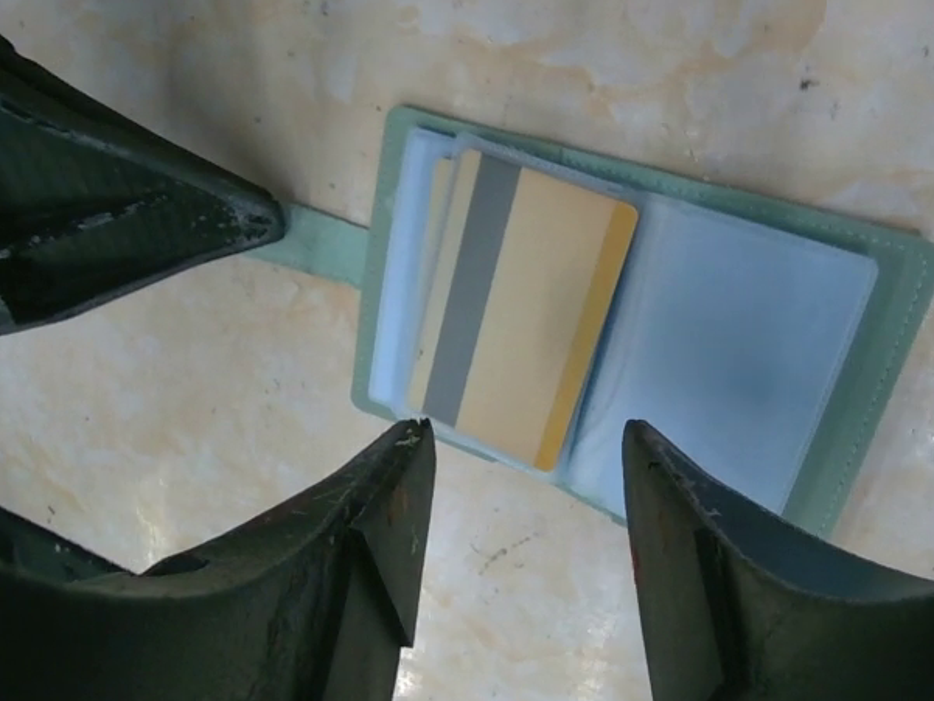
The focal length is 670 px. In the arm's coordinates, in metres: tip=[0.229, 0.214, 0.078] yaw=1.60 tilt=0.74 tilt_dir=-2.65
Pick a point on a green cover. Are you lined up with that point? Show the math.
Green cover: pixel (909, 257)
Where the gripper would land if lowered vertically: (600, 368)
Error right in the picture ≈ 0.079 m
Error up in the picture ≈ 0.038 m
Picture right, in the arm's axes = (cos(yaw), sin(yaw)) = (cos(1.60), sin(1.60)) = (-0.029, 1.000)
Picture up, in the arm's axes = (-sin(yaw), cos(yaw)) = (-1.000, -0.029)
Move = error right × picture right + error up × picture up = 0.079 × (-0.029, 1.000) + 0.038 × (-1.000, -0.029) = (-0.040, 0.078) m
Goal = tip + move = (0.229, 0.214) + (-0.040, 0.078) = (0.189, 0.292) m
Distance to move = √((-0.040)² + 0.078²) = 0.088 m
Lined up (within 0.02 m)? 0.088 ≥ 0.02, so no
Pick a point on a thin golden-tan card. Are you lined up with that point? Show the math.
Thin golden-tan card: pixel (538, 233)
Where the gripper would land if lowered vertically: (600, 368)
Error right in the picture ≈ -0.018 m
Error up in the picture ≈ 0.041 m
Picture right, in the arm's axes = (cos(yaw), sin(yaw)) = (cos(1.60), sin(1.60)) = (-0.029, 1.000)
Picture up, in the arm's axes = (-sin(yaw), cos(yaw)) = (-1.000, -0.029)
Move = error right × picture right + error up × picture up = -0.018 × (-0.029, 1.000) + 0.041 × (-1.000, -0.029) = (-0.040, -0.019) m
Goal = tip + move = (0.229, 0.214) + (-0.040, -0.019) = (0.189, 0.195) m
Distance to move = √((-0.040)² + (-0.019)²) = 0.044 m
Lined up (within 0.02 m)? 0.044 ≥ 0.02, so no
